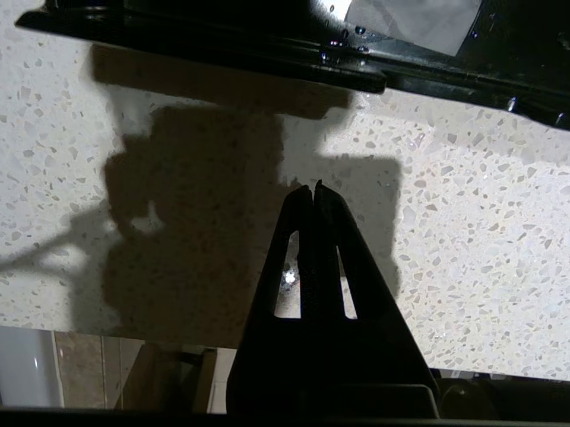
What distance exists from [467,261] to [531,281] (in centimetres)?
3.3

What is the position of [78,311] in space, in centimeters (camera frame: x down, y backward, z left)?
(4.5, -17.6, 9.6)

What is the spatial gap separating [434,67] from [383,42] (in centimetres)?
1.9

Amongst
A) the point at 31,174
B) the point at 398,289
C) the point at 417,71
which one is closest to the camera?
the point at 417,71

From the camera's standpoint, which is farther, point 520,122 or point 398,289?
point 398,289

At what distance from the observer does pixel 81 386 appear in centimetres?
54.8

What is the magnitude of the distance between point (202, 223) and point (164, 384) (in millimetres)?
1222

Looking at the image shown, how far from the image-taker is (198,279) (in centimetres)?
17.0

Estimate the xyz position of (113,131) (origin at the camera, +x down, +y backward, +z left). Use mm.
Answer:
(-31, -143, 64)

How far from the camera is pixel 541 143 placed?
0.149 m

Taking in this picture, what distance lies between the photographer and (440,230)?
0.536ft

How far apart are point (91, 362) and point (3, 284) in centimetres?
42.7

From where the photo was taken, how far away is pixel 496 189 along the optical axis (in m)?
0.156

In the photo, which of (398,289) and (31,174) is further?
(398,289)

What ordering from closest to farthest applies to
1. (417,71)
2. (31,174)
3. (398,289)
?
1. (417,71)
2. (31,174)
3. (398,289)

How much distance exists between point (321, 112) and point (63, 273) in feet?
0.426

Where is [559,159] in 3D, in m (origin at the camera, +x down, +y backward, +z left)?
(-0.021, -0.152, -0.108)

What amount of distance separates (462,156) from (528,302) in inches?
3.27

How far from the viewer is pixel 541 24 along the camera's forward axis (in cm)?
12.4

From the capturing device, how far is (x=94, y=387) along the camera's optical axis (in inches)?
21.65

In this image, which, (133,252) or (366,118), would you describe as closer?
(366,118)

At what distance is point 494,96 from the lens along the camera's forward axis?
4.23 inches

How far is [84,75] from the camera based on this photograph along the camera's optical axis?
135mm
